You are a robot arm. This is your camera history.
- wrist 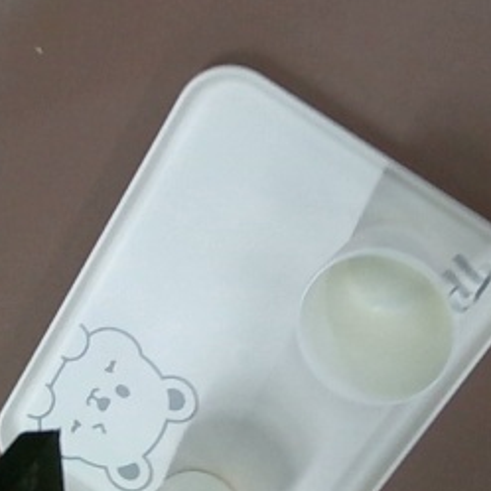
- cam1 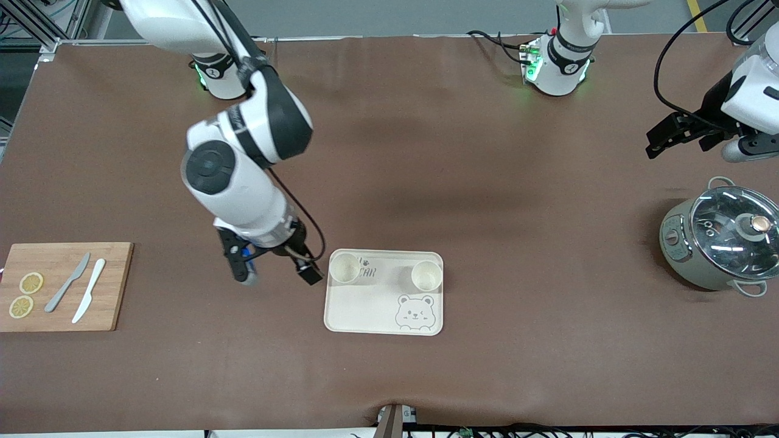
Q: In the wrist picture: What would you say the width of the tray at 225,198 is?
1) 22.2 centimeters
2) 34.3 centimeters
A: 1) 22.2 centimeters
